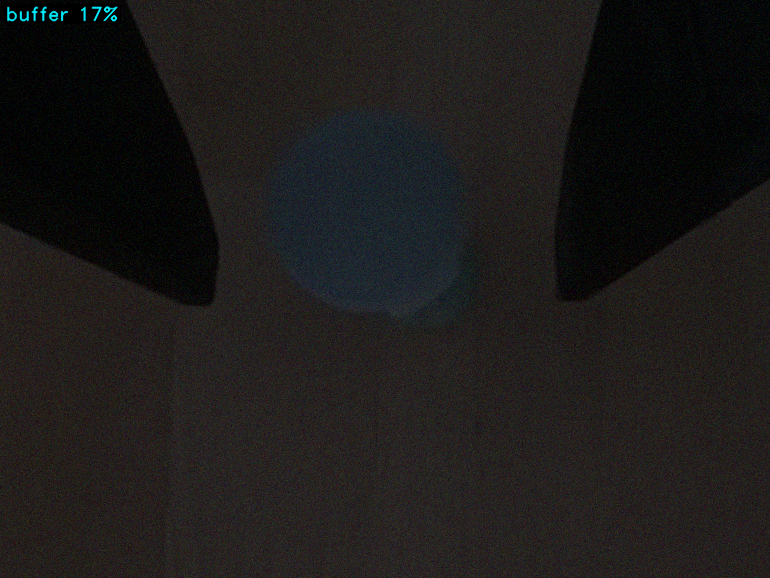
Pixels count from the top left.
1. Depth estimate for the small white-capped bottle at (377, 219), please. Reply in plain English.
About 9.8 centimeters.
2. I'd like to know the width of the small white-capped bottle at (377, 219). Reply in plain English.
roughly 2.6 centimeters
